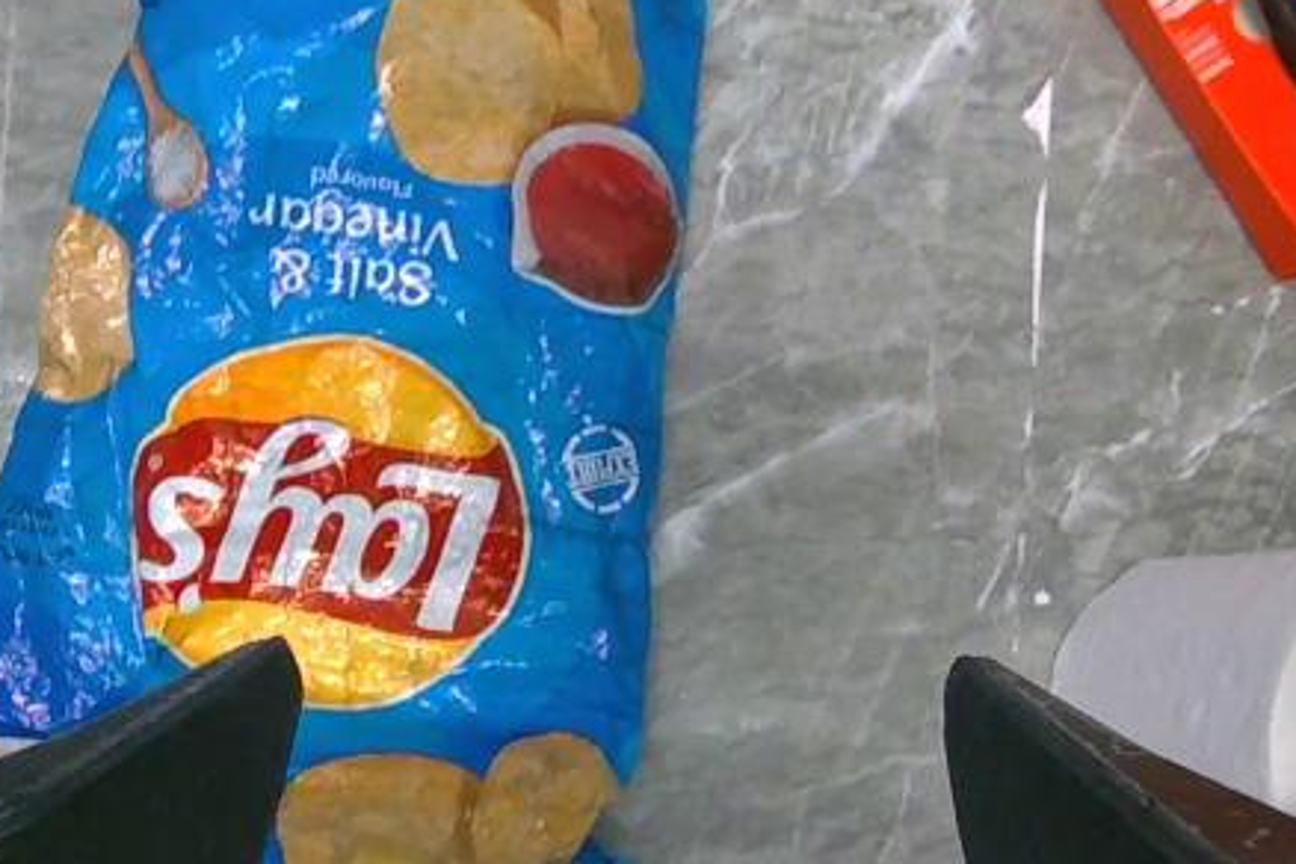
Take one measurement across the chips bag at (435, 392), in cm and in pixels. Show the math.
True span ≈ 16.4 cm
Opposite edges: (42, 311), (659, 439)
Span in pixels = √((659 − 42)² + (439 − 311)²) = 630 px
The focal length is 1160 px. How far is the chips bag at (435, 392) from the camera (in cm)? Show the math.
Distance from the camera = focal length × true span ÷ span in pixels = 1160 × 16.4 ÷ 630 = 30.2 cm
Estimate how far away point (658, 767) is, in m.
0.343
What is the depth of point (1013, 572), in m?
0.372
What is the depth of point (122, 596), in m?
0.291
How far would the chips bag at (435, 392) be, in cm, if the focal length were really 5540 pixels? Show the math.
Distance from the camera = focal length × true span ÷ span in pixels = 5540 × 16.4 ÷ 630 = 144.2 cm
